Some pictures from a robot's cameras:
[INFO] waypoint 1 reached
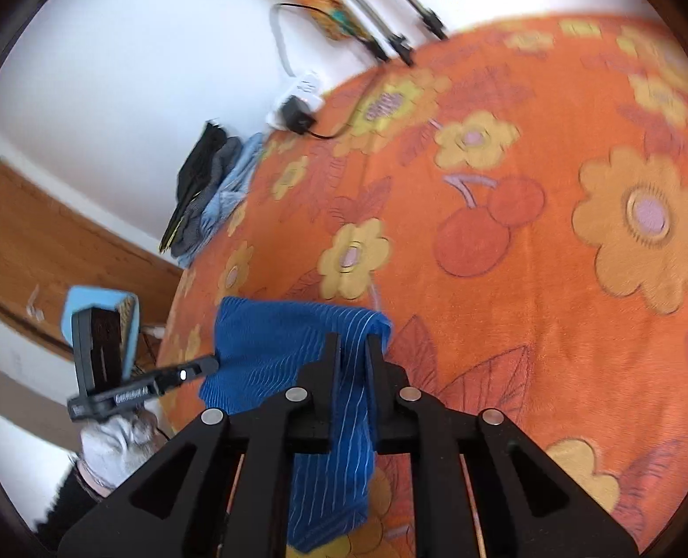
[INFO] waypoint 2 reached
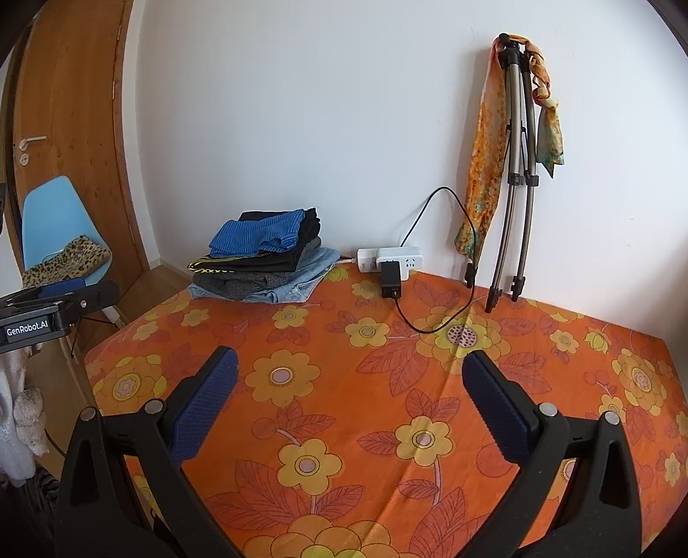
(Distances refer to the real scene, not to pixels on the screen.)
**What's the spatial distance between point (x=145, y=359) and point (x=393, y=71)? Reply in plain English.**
Point (x=393, y=71) lies at a distance from point (x=145, y=359) of about 73.3 cm.

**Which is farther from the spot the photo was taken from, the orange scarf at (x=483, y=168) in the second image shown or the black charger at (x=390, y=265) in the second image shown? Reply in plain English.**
When the orange scarf at (x=483, y=168) in the second image shown and the black charger at (x=390, y=265) in the second image shown are compared by camera distance, the farther is the black charger.

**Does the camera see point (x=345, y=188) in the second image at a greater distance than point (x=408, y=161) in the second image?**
yes

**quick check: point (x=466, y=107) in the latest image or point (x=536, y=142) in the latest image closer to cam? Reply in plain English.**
Point (x=466, y=107) in the latest image and point (x=536, y=142) in the latest image differ in depth, and the closer of them is point (x=536, y=142) in the latest image.

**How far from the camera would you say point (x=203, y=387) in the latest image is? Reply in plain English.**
The z-distance from the camera to point (x=203, y=387) in the latest image is 7.8 cm.

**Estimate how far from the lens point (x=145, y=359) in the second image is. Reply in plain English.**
Point (x=145, y=359) in the second image appears at a camera distance of 38.1 cm.

